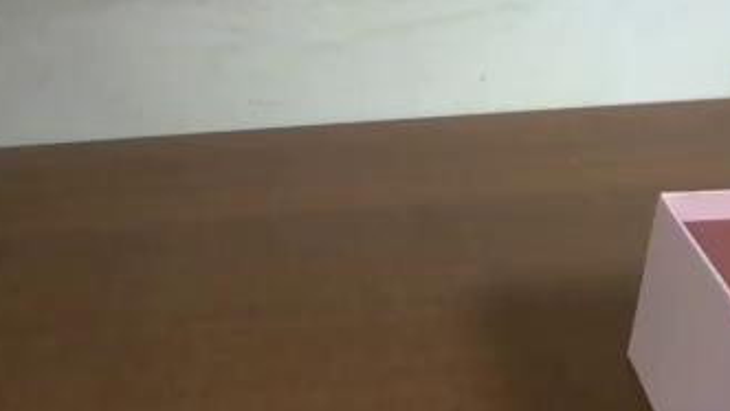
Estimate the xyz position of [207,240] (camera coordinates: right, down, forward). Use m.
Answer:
(-0.102, 0.023, 0.468)

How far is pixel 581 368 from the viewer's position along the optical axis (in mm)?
347

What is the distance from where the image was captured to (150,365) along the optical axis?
36.4 cm

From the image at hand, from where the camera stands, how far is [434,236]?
0.459m

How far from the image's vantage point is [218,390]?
0.347 m

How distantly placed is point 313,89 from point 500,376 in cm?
33.9

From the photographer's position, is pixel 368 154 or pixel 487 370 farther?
pixel 368 154

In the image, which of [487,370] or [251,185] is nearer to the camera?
[487,370]

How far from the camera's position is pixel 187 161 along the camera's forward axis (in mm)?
574

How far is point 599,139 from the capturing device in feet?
1.880

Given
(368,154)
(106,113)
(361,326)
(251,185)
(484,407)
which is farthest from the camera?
(106,113)

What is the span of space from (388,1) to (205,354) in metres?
0.334

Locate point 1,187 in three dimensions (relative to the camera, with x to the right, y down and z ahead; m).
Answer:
(-0.277, -0.013, 0.546)

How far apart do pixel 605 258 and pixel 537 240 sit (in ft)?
0.142

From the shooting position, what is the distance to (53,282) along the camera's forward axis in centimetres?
43.3

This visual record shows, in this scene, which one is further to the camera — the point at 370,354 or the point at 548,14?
the point at 548,14

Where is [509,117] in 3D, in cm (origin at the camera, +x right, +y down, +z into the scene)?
(12.5, -7.6, 62.2)

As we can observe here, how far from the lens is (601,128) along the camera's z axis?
1.950 ft

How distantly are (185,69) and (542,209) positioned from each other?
312 millimetres

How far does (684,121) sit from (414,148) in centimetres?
23.1

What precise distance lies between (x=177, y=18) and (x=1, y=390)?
1.075 ft

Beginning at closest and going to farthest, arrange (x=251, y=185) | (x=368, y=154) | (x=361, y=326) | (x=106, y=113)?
(x=361, y=326), (x=251, y=185), (x=368, y=154), (x=106, y=113)

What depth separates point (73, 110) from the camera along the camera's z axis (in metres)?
0.604
